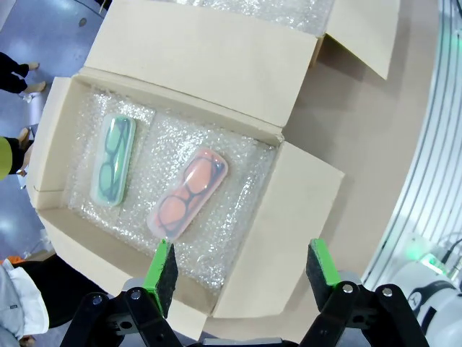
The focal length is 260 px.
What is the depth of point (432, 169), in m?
0.47
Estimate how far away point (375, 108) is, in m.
0.37
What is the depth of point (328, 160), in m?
0.39
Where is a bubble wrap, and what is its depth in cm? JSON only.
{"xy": [167, 139], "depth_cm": 43.2}
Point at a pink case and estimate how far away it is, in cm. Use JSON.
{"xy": [178, 205], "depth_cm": 42.7}
